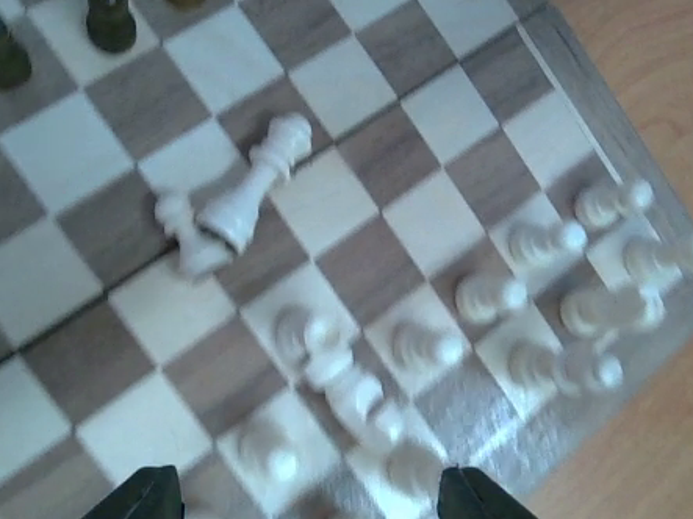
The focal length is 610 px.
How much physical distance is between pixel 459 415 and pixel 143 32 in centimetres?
16.9

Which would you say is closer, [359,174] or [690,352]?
[359,174]

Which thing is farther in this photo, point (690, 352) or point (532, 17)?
point (690, 352)

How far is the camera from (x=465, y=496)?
0.265ft

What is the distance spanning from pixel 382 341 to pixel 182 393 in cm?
6.9

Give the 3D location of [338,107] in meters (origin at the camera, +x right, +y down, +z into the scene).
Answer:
(-0.003, -0.053, 0.218)

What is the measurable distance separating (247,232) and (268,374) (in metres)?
0.047

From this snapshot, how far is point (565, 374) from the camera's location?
200 mm

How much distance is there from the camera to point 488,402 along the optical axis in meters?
0.220

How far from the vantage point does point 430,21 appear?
235mm

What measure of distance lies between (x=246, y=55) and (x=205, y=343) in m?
0.099

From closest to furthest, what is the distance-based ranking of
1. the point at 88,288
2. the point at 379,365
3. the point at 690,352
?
the point at 88,288
the point at 379,365
the point at 690,352

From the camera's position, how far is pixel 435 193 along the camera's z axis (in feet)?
0.738

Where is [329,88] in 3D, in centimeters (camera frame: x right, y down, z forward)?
(-0.6, -6.0, 21.8)

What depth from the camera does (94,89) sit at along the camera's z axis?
19.3 cm

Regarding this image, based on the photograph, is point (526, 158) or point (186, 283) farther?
point (526, 158)

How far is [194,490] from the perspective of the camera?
0.603 feet

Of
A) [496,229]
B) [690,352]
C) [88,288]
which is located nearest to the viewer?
[88,288]

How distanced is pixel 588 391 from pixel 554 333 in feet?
0.086

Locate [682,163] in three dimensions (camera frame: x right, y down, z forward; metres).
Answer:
(0.157, -0.045, 0.297)

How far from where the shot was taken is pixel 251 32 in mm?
212

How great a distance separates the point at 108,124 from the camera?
7.57 inches

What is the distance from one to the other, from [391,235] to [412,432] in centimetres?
6.8
